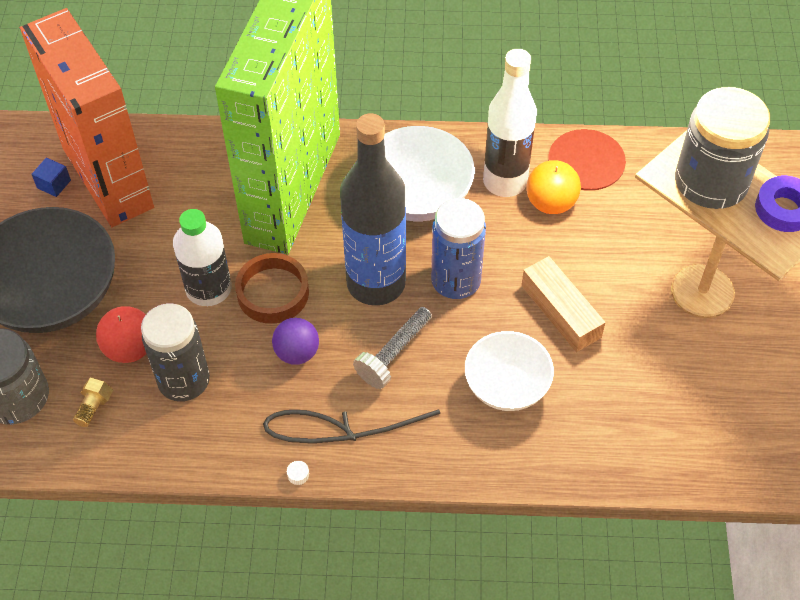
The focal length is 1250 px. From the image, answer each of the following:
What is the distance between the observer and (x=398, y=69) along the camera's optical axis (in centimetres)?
291.3

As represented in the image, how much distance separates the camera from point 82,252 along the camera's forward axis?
159.6 centimetres

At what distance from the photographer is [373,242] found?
1.46 meters

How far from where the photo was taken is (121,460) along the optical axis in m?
1.46

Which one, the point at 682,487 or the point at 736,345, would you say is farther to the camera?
the point at 736,345

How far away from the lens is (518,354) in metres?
1.51

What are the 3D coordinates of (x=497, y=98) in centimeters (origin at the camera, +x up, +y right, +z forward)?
(24.9, 12.1, 154.2)

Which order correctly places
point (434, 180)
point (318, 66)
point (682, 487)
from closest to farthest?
point (682, 487) → point (318, 66) → point (434, 180)

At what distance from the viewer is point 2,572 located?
7.369 ft

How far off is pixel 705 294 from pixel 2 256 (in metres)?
0.89

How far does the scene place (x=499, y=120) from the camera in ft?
5.08

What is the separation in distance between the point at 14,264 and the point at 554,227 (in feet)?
2.29

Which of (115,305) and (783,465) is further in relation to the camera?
(115,305)

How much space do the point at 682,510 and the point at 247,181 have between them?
64.0 centimetres

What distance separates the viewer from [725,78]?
289.3cm

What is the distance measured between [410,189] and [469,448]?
388 mm

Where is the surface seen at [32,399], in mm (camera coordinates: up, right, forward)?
(-116, -430, 1457)
